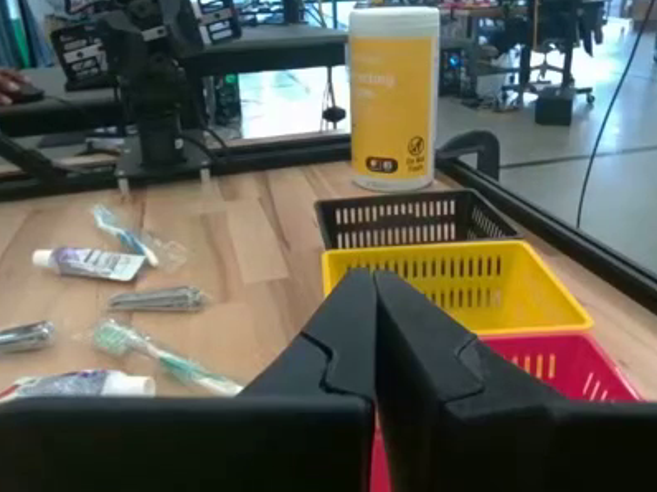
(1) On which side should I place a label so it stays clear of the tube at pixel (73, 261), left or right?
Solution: right
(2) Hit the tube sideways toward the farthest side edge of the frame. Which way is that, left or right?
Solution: right
